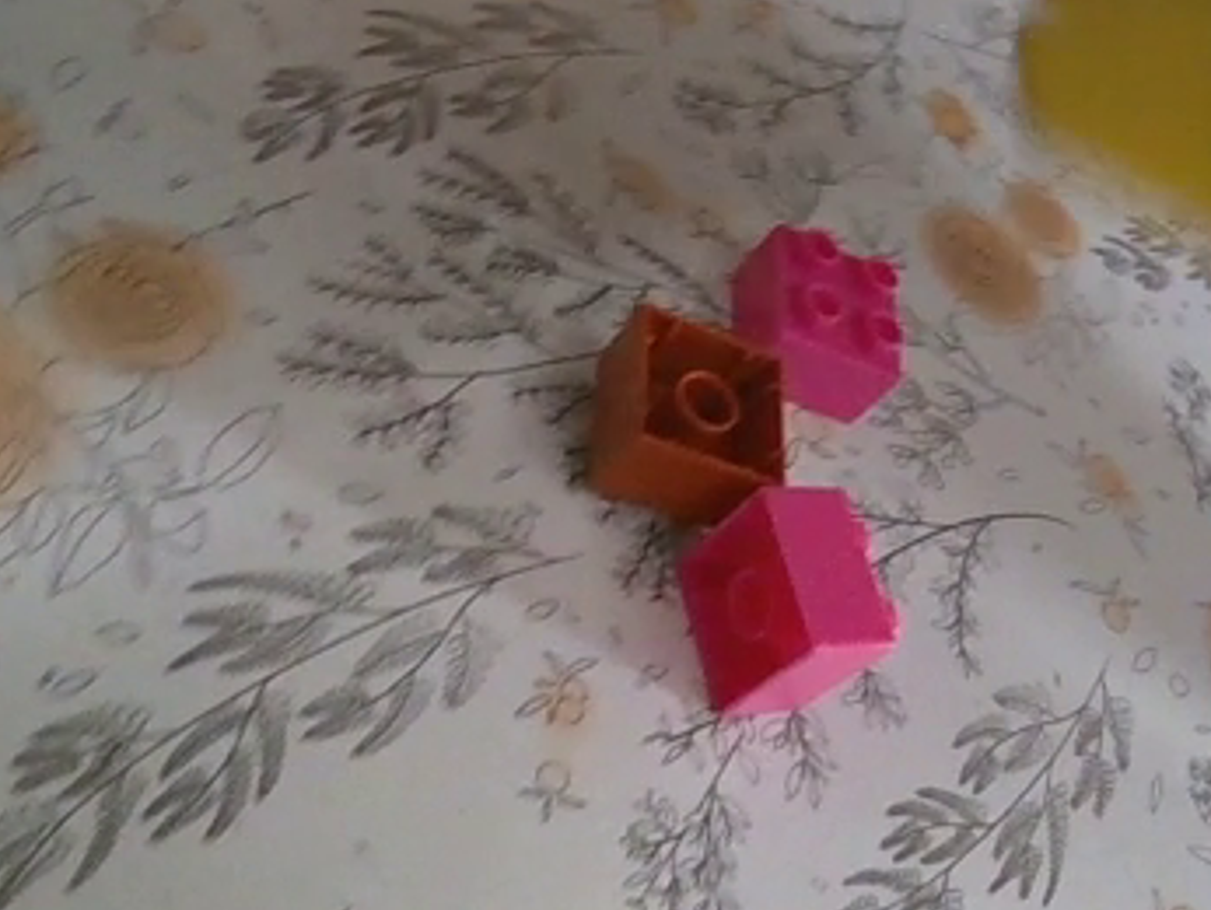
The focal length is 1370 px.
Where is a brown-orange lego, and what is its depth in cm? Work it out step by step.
Position in the image: (687, 442)
Edges: (597, 390), (782, 454)
Apparent span = sqrt((782 - 597)^2 + (454 - 390)^2) = 196 px
Real span: about 3.6 cm
Depth = focal length * real span / apparent span = 1370 * 3.6 / 196 = 25.2 cm
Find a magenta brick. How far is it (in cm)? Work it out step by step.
Position in the image: (789, 607)
Edges: (695, 630), (872, 563)
Apparent span = sqrt((872 - 695)^2 + (630 - 563)^2) = 189 px
Real span: about 3.5 cm
Depth = focal length * real span / apparent span = 1370 * 3.5 / 189 = 25.4 cm
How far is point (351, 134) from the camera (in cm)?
26.9
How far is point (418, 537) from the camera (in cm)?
23.3
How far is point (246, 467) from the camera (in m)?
0.223
